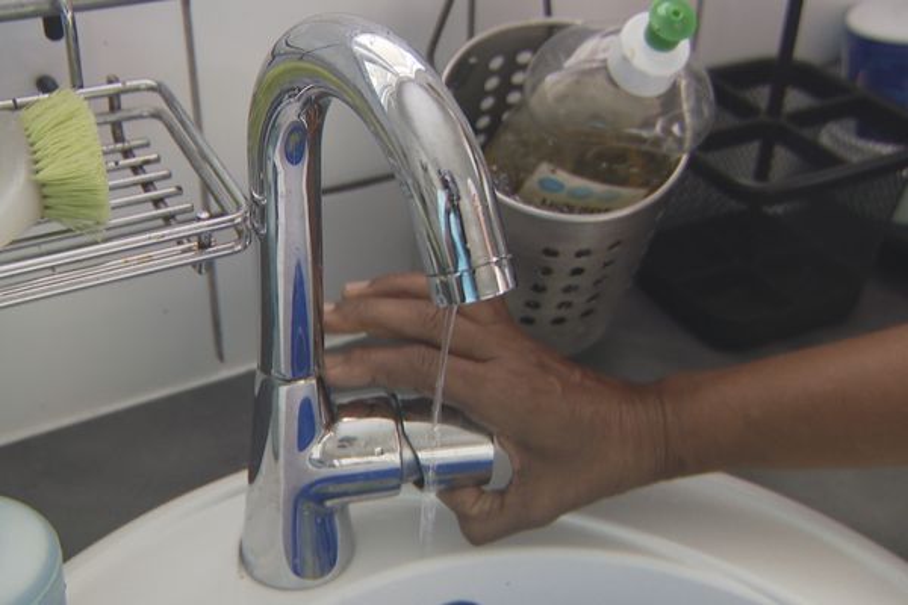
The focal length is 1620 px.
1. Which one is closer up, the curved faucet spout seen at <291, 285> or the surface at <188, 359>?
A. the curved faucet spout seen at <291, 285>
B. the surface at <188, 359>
A.
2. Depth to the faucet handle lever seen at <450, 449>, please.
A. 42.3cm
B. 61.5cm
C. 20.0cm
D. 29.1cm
B.
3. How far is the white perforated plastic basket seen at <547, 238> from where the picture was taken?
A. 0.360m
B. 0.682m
B.
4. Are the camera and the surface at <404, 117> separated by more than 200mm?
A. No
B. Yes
B.
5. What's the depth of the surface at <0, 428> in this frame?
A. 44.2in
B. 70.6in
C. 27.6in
C.
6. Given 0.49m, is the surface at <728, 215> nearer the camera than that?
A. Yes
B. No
B.
